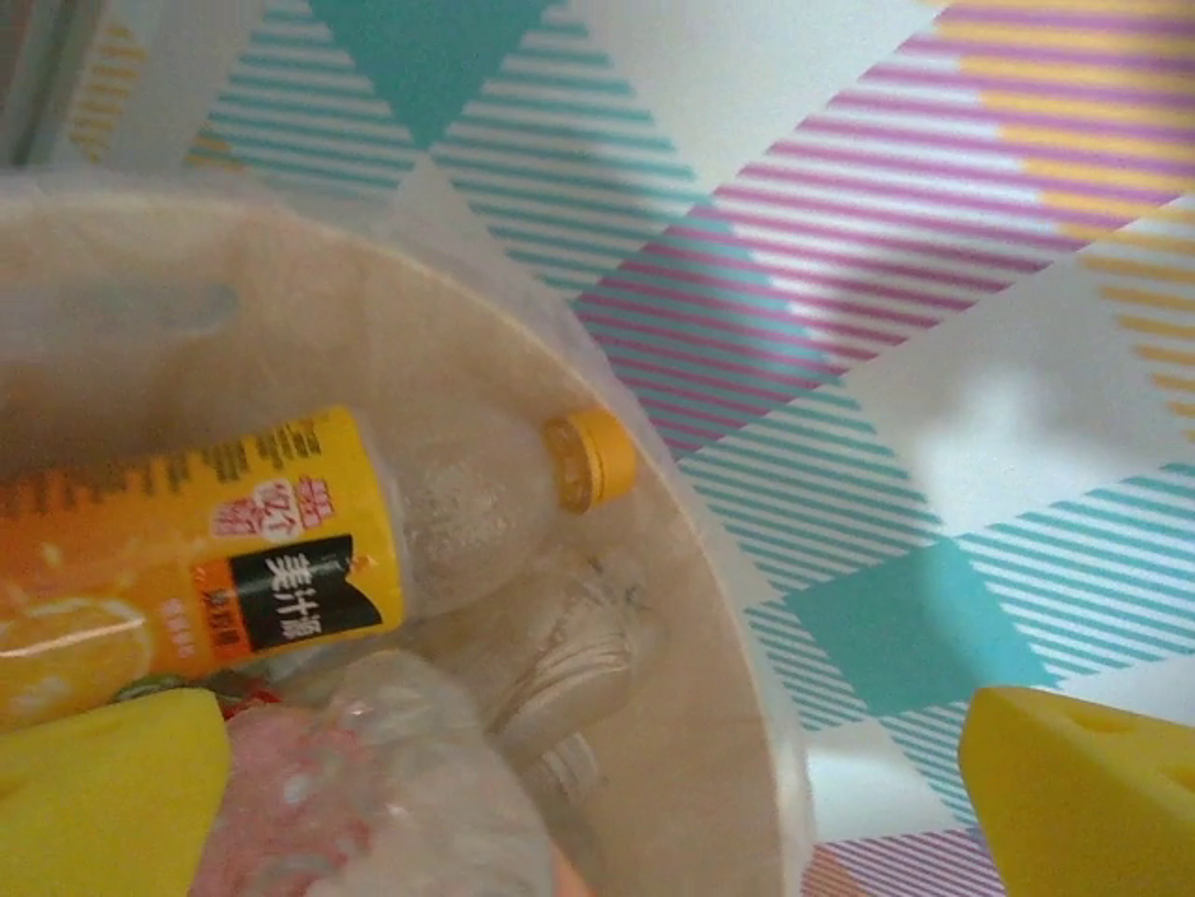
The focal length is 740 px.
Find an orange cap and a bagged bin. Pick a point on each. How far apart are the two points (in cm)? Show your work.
Orange cap: pixel (596, 460), depth ~ 22.5 cm
Bagged bin: pixel (719, 787), depth ~ 22.8 cm
Offset across the image ~ 10.9 cm
Depth offset = 22.8 - 22.5 = 0.3 cm
Straight-line distance = sqrt(offset across the image**2 + depth offset**2) = sqrt(10.9**2 + 0.3**2) = 10.9 cm
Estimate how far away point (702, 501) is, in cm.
35.0
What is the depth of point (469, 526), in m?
0.198
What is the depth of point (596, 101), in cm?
27.3
